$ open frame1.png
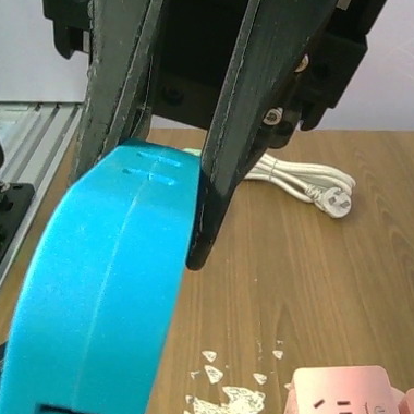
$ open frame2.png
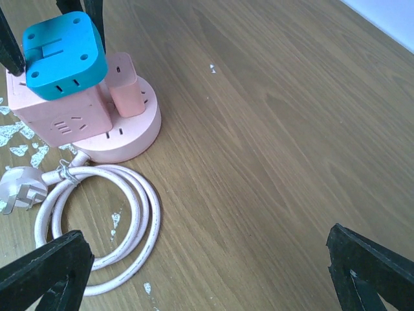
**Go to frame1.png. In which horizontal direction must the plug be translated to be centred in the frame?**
Left

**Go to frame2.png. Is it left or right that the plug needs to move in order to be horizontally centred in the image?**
Right

